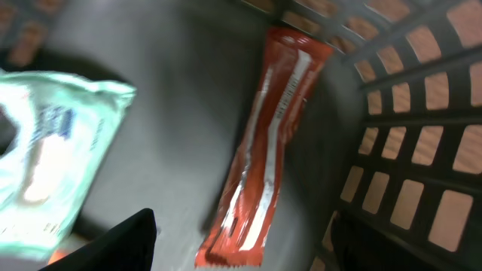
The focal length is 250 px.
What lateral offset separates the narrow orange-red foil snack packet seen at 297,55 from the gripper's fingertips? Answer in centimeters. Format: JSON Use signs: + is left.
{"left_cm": -4.1}
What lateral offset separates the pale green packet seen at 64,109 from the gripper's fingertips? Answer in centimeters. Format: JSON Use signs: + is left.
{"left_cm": 10.3}
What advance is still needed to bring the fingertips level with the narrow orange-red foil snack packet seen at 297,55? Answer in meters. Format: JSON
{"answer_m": 0.122}
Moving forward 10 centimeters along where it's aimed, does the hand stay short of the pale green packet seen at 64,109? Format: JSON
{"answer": false}
